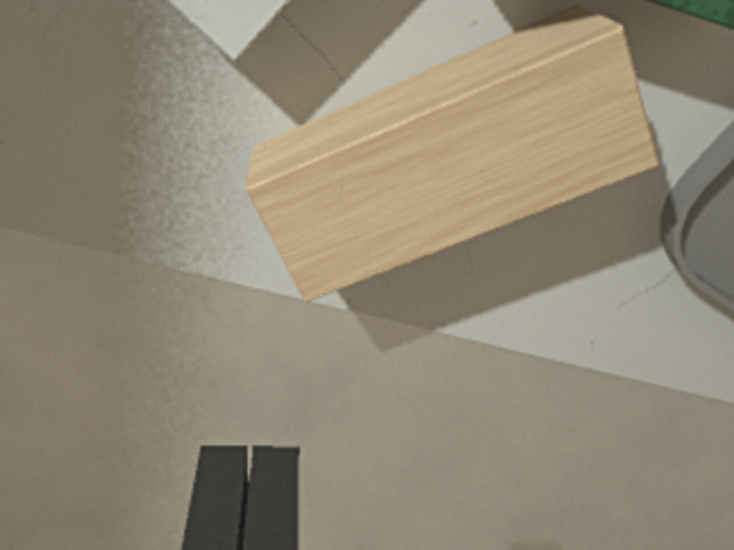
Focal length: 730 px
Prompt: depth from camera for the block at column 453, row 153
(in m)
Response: 0.230 meters

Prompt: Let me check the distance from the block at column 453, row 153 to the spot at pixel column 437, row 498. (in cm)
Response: 19.6 centimeters

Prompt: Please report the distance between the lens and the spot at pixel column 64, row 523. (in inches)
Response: 14.1 inches

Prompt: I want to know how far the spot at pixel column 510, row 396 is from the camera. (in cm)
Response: 33.5 centimeters

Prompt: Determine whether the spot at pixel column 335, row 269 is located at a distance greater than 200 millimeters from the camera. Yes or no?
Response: yes

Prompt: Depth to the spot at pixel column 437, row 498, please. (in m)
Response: 0.362 meters

